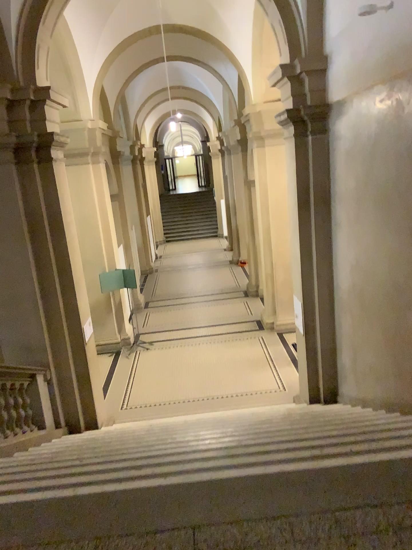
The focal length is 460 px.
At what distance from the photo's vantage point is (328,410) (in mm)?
4219

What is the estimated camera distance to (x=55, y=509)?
2146 mm

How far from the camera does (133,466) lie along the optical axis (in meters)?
2.81

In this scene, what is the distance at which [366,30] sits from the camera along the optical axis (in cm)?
381

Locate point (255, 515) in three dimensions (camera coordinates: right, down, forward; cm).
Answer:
(22, 107, 199)

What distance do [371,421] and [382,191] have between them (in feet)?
6.19

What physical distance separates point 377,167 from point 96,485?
325 centimetres

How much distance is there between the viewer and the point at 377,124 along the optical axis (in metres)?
3.81

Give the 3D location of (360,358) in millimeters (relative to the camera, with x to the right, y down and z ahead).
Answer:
(1595, 921, 4684)

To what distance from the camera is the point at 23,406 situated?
475 centimetres

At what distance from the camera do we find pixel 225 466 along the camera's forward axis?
97.6 inches

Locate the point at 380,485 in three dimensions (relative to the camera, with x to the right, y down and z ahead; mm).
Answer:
(806, 998, 2105)

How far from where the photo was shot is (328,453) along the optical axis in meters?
2.48

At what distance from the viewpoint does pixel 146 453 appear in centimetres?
311

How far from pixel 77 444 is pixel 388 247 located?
3.07 meters

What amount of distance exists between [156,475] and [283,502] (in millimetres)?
788
